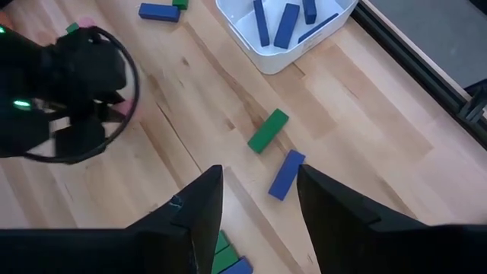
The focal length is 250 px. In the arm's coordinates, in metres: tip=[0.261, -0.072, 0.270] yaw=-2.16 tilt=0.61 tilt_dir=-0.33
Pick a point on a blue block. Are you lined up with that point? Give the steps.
Blue block: pixel (287, 174)
Spot straight below the gripper: (280, 188)
Offset right in the image: about 0.011 m
Offset up in the image: about 0.019 m
Image right, in the arm's axes = (cos(yaw), sin(yaw)) = (cos(-2.16), sin(-2.16)) = (-0.556, -0.831)
Image up, in the arm's axes = (-sin(yaw), cos(yaw)) = (0.831, -0.556)
Move = offset right * image right + offset up * image up = 0.011 * (-0.556, -0.831) + 0.019 * (0.831, -0.556) = (0.010, -0.020) m
Target = tip + move = (0.261, -0.072) + (0.010, -0.020) = (0.271, -0.092) m
Distance to move = sqrt(0.010^2 + (-0.020)^2) = 0.022 m
Lined up (within 0.02 m)? 0.022 >= 0.02, so no
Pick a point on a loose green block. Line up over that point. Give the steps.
Loose green block: pixel (268, 131)
Spot straight below the gripper: (280, 188)
Offset right in the image: about -0.015 m
Offset up in the image: about 0.086 m
Image right, in the arm's axes = (cos(yaw), sin(yaw)) = (cos(-2.16), sin(-2.16)) = (-0.556, -0.831)
Image up, in the arm's axes = (-sin(yaw), cos(yaw)) = (0.831, -0.556)
Move = offset right * image right + offset up * image up = -0.015 * (-0.556, -0.831) + 0.086 * (0.831, -0.556) = (0.080, -0.035) m
Target = tip + move = (0.261, -0.072) + (0.080, -0.035) = (0.341, -0.107) m
Distance to move = sqrt(0.080^2 + (-0.035)^2) = 0.087 m
Lined up to begin with (within 0.02 m)? 0.087 >= 0.02, so no
